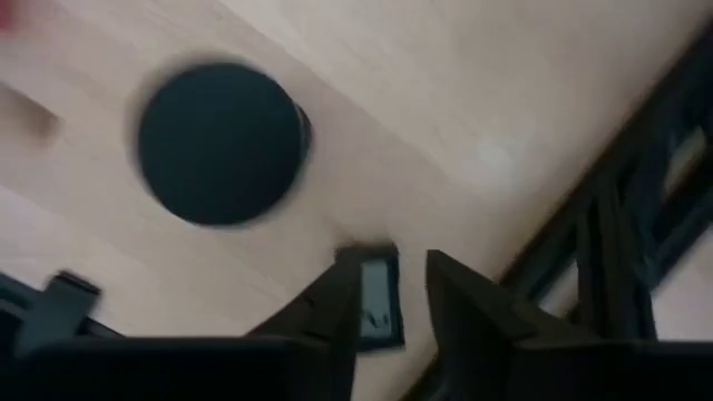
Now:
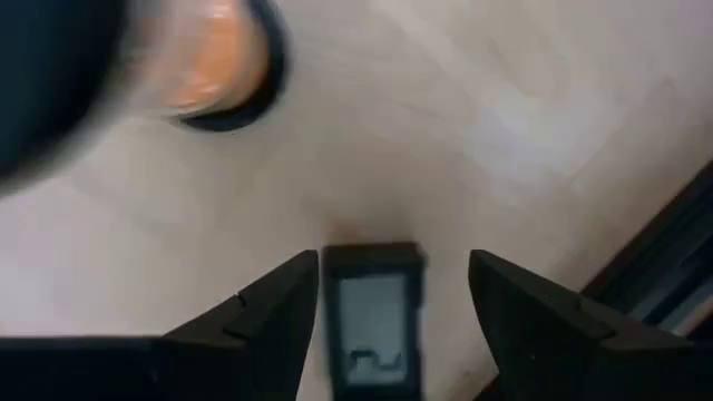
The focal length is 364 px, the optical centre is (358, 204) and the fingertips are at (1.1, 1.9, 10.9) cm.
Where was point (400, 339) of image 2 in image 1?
[387, 305]
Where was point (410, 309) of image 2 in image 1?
[392, 285]
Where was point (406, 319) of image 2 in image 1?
[389, 292]
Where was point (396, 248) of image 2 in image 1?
[379, 245]
